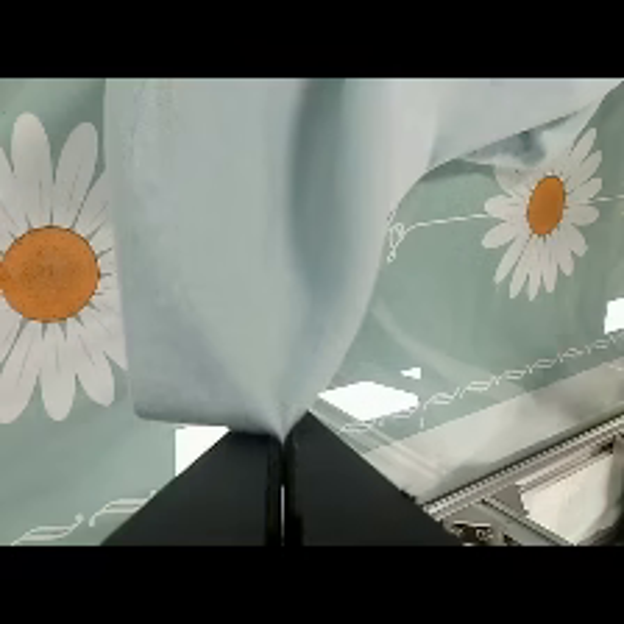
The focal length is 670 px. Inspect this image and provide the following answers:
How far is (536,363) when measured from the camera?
467mm

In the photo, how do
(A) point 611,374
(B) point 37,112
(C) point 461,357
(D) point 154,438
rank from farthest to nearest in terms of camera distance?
(A) point 611,374 > (C) point 461,357 > (D) point 154,438 > (B) point 37,112

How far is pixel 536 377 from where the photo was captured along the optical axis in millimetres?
471

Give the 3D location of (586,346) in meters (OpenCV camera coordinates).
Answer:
(0.220, 0.018, 0.498)

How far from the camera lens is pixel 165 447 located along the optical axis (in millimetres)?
311

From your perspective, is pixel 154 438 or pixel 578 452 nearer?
pixel 154 438

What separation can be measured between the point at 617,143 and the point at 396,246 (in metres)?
0.203

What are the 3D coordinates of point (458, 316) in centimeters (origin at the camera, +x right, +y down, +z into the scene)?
(10.2, -0.4, 40.6)

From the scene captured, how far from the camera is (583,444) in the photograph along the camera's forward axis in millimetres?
521

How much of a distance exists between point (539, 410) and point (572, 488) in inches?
4.20

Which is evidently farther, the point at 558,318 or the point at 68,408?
the point at 558,318

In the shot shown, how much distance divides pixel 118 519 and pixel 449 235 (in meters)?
0.233

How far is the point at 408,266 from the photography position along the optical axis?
37.1cm

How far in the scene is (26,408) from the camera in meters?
0.270

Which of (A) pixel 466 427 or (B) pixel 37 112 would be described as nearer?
(B) pixel 37 112

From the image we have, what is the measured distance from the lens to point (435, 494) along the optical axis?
44.0cm

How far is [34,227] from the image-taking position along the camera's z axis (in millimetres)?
253

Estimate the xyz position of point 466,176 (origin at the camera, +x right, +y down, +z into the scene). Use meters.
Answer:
(0.100, -0.083, 0.378)

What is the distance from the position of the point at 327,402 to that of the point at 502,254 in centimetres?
15.0

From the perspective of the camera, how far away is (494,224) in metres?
0.403

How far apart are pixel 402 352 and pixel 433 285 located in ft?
0.139

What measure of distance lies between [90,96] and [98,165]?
0.026 meters

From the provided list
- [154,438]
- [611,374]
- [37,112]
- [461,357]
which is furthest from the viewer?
[611,374]
